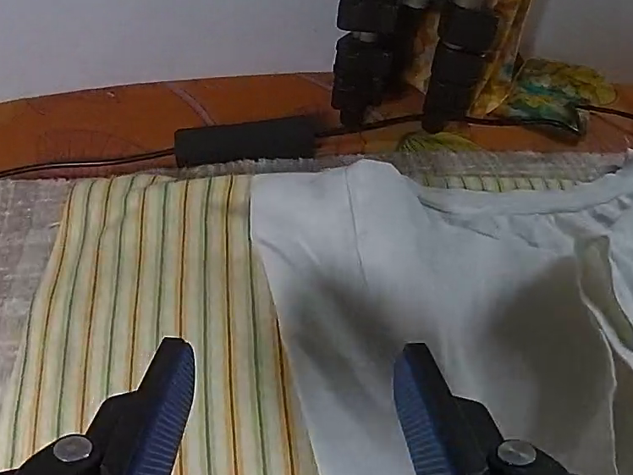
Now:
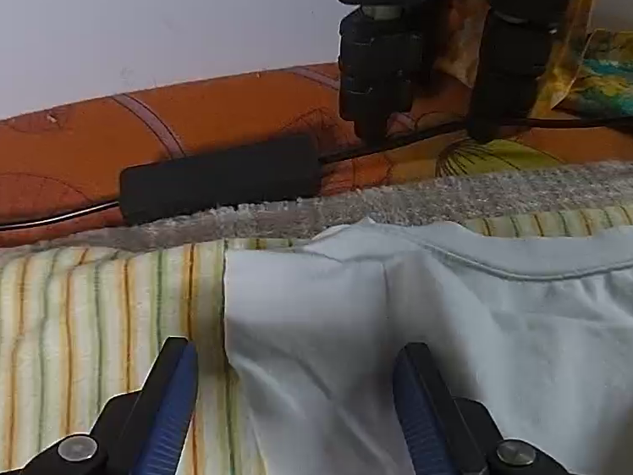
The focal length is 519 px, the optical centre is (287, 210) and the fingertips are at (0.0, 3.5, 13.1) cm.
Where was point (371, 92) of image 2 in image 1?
[354, 89]
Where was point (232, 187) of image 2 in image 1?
[254, 147]
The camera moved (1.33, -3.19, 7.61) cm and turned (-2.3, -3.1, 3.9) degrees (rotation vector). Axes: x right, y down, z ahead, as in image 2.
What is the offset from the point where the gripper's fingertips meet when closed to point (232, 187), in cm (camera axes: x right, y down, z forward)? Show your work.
In image 1: (254, 147)
Lens distortion: small
Without the rotation = (254, 147) rotated by (2.3, 3.1, -3.9) degrees = (277, 127)
Parallax in y = 127 - 187 = -60 px
Pixels from centre = 127 - 210 = -83 px
Depth = (focal length * move down - pixels from centre * move ahead) / parallax = (519 * (-3.19) - (-83) * 7.61) / (-60) = (-1655.61 - (-631.63)) / (-60) = -1023.98 / (-60) = 17.1 cm
Right of the camera = (x - centre x) * depth / focal length = (232 - 287) * 17.1 / 519 = -1.8 cm
Down from the camera = (y - centre y) * depth / focal length = (187 - 210) * 17.1 / 519 = -0.8 cm
From the fingertips = (right, down, depth) - fingertips = (-1.8, -0.8, 17.1) - (0.0, 3.5, 13.1) = (-1.8, -4.3, 4.0) cm
Would the fingertips close on that exact spot? no
